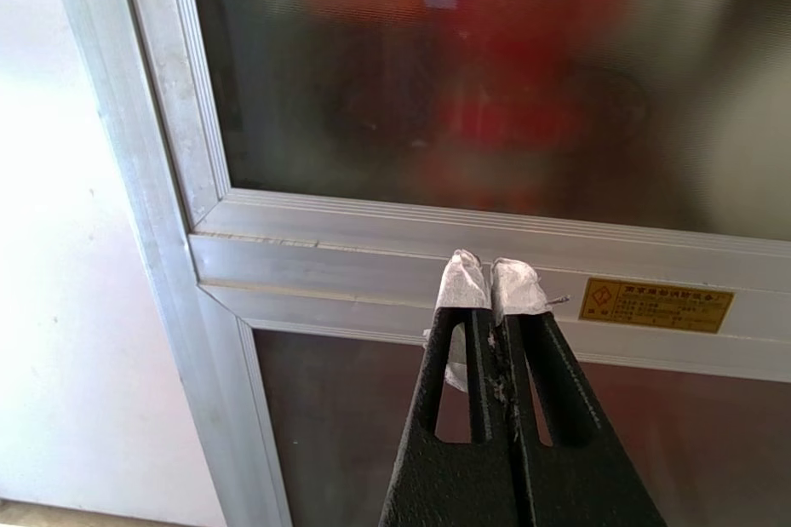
Prompt: What length does the yellow label have? Report lengths in mm.
Response: 92

